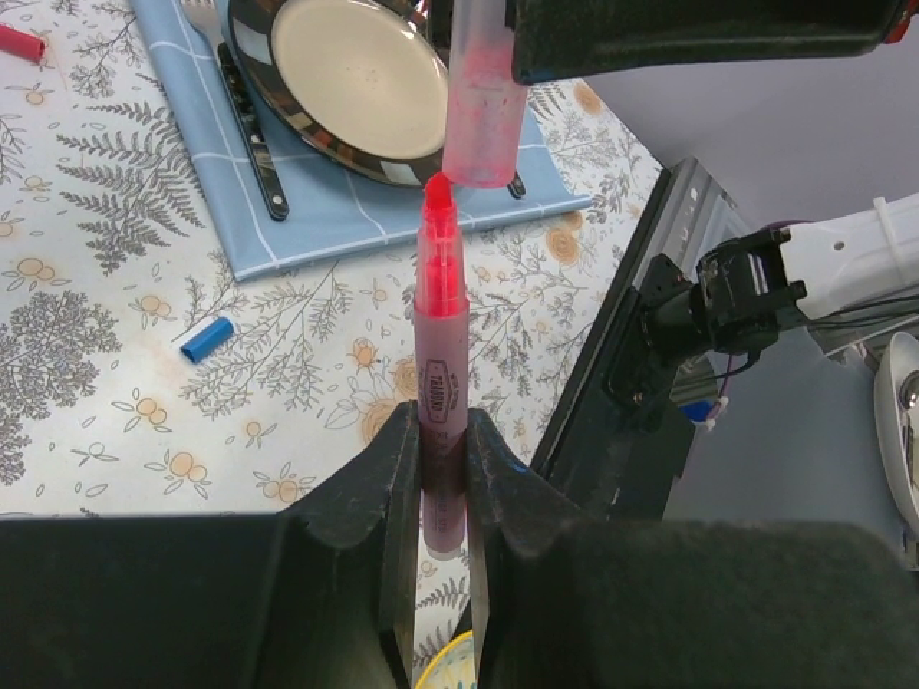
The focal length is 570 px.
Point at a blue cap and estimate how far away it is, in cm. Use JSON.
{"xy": [218, 330], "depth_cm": 33.1}
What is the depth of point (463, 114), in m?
0.088
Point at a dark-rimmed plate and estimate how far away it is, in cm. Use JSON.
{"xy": [362, 94], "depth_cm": 44.4}
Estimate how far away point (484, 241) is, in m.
0.480
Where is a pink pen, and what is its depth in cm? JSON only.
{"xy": [441, 305], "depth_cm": 10.6}
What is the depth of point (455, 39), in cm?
8.3
